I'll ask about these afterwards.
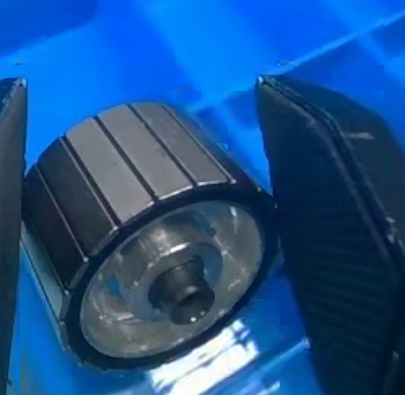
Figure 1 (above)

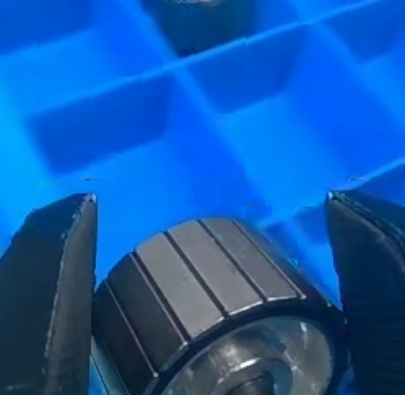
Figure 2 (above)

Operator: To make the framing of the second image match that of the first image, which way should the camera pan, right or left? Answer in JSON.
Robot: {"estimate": "right"}
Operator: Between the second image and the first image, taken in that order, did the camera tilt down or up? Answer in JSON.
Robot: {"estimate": "down"}
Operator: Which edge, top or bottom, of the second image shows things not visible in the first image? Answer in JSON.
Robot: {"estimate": "top"}
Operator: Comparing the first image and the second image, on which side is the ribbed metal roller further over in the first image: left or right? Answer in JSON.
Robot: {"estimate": "left"}
